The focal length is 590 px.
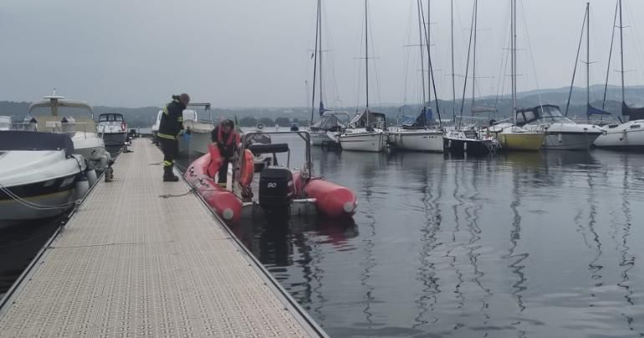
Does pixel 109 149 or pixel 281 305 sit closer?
pixel 281 305

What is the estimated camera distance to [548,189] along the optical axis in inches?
701

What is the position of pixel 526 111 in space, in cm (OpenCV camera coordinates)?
(1405, -394, 4088)

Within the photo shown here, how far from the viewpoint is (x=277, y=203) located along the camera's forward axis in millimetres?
10867

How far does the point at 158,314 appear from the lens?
4.62 m

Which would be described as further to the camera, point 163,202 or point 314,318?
point 163,202

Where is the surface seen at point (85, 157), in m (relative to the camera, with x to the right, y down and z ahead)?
(-6.62, -0.32, 16.67)

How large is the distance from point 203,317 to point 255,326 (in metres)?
0.47

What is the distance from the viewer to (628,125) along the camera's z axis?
4072 centimetres

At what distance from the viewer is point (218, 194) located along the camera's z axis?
35.4ft

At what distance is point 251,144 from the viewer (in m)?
13.8

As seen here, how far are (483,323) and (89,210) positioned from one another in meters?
6.42

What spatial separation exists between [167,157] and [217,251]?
6.98 metres

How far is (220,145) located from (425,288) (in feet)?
21.1

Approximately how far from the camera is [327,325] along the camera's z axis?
6117mm

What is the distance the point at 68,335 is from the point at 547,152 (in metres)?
36.5

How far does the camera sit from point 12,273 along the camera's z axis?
8141 mm

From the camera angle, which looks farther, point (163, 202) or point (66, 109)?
point (66, 109)

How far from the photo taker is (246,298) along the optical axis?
500 cm

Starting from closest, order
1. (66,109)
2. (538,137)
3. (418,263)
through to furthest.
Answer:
1. (418,263)
2. (66,109)
3. (538,137)

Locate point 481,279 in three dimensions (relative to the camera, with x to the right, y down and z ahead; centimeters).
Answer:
(208, 145, 777)

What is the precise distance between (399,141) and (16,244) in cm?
3149

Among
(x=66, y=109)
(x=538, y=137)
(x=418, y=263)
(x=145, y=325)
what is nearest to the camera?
(x=145, y=325)
